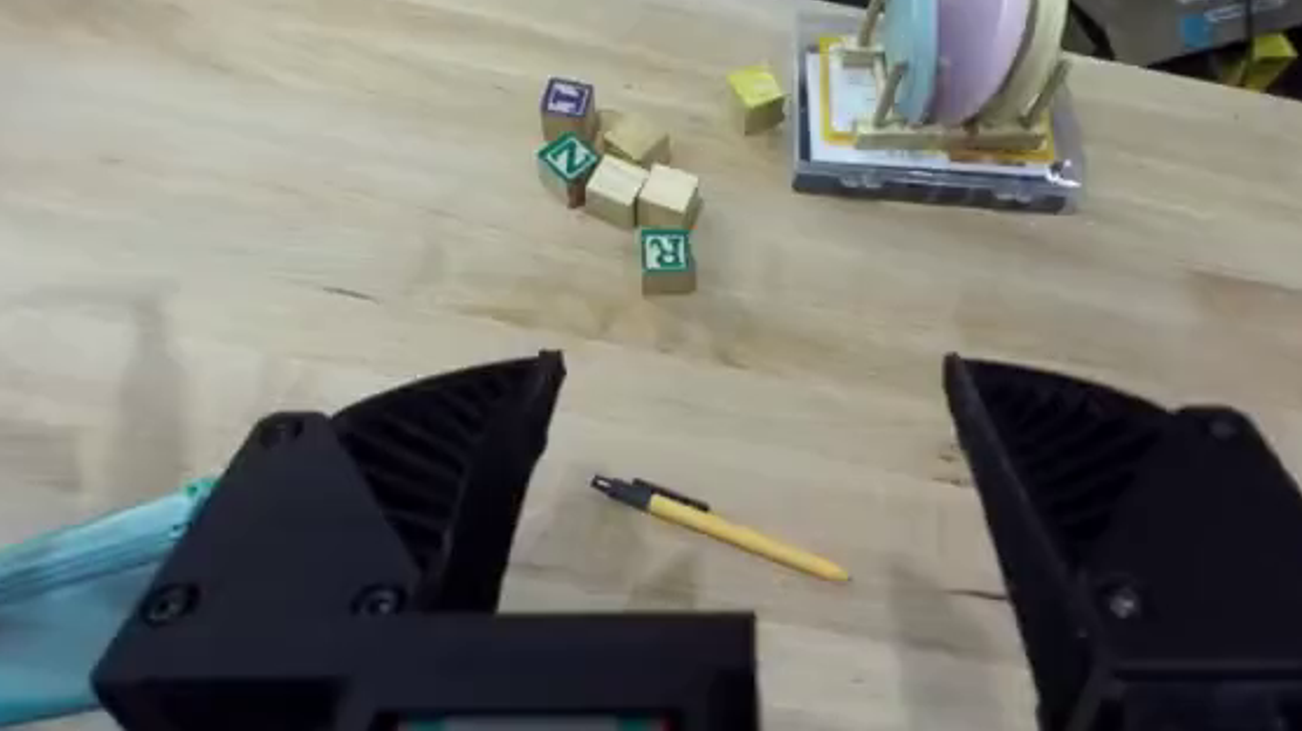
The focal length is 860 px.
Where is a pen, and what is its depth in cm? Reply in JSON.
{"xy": [722, 530], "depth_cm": 46.0}
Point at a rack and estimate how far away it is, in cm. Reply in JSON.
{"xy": [947, 137], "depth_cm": 55.4}
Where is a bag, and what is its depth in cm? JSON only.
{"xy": [92, 551], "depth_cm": 34.4}
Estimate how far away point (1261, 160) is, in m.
0.645
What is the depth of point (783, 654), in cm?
44.1
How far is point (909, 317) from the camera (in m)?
0.544
